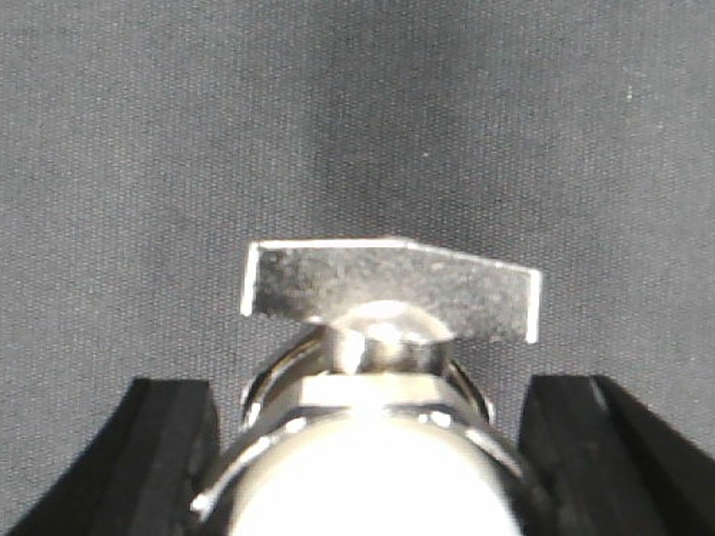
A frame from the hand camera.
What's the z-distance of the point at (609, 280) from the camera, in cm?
about 25.6 cm
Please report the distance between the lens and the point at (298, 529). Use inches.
about 3.1 in
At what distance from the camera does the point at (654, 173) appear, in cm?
about 25.3 cm
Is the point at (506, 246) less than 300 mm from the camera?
yes
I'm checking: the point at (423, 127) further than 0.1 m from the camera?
yes
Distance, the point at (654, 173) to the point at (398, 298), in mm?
about 184 mm
